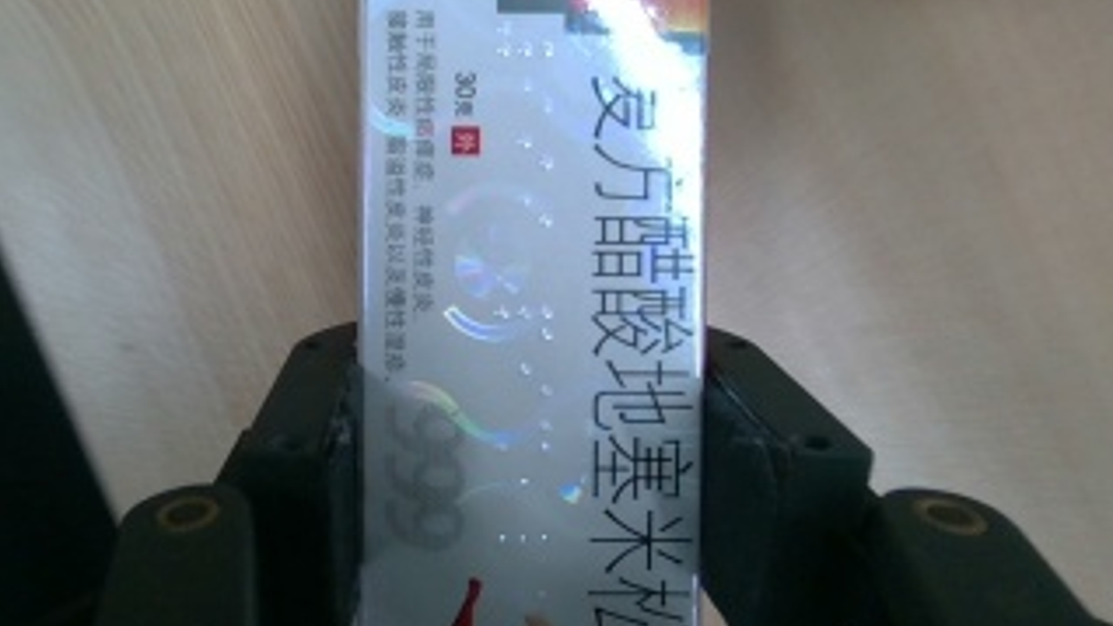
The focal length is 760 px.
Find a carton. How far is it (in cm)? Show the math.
Location: (530, 354)
Edges: (358, 337), (701, 340)
Apparent size = √((701 - 358)² + (340 - 337)²) = 343 px
True size ≈ 3.8 cm
Distance from the camera = focal length × true size / apparent size = 760 × 3.8 / 343 = 8.4 cm
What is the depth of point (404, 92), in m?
0.09
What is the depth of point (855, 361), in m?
0.13
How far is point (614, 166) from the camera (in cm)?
8.3
